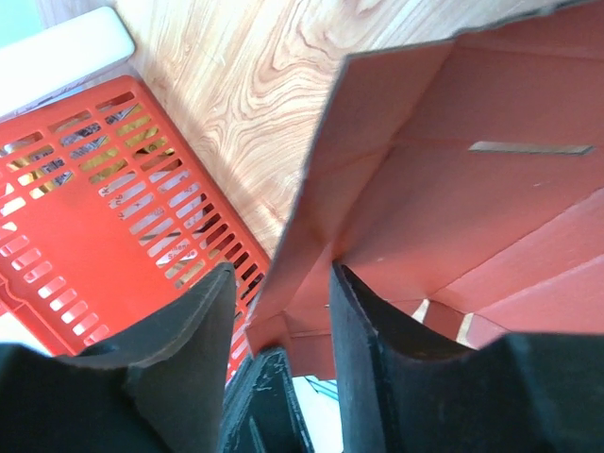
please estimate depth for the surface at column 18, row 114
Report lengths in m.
0.353 m
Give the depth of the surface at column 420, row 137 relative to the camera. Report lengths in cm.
10.5 cm
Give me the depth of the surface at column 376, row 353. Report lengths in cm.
7.2 cm
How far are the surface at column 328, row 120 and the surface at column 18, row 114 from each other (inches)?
15.0 in
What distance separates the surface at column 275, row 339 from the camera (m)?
0.196 m
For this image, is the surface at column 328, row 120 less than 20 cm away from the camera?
Yes
